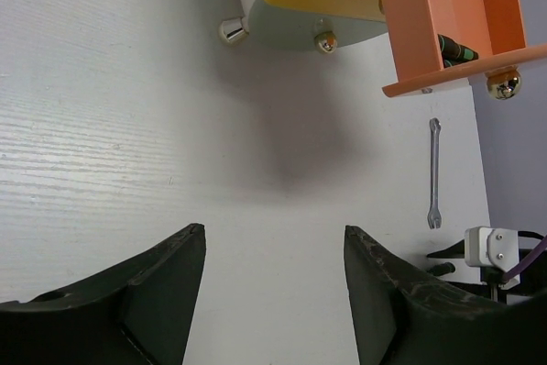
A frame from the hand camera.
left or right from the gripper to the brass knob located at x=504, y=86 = Right
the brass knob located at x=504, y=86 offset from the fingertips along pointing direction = 14.1 centimetres
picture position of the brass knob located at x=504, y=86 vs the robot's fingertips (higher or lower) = Higher
